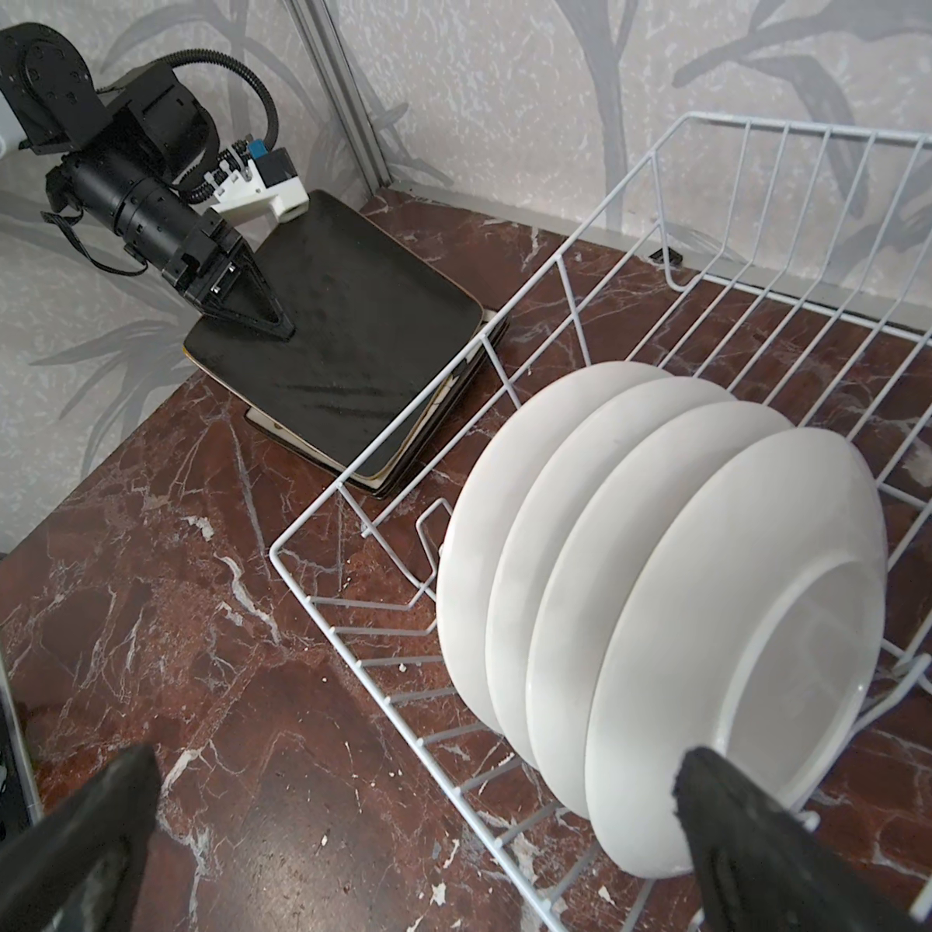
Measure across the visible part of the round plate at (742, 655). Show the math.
Actual size: about 18.7 cm
Edge pixels: (651, 877), (832, 433)
Apparent size = sqrt((832 - 651)^2 + (877 - 433)^2) = 479 px
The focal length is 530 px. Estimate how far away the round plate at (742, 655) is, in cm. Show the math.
Distance = focal length * actual size / apparent size = 530 * 18.7 / 479 = 20.7 cm
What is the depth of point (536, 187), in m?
0.610
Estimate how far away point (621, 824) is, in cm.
20.2
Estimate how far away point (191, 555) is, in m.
0.528
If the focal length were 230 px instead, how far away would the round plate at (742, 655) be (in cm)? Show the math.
Distance = focal length * actual size / apparent size = 230 * 18.7 / 479 = 9.0 cm
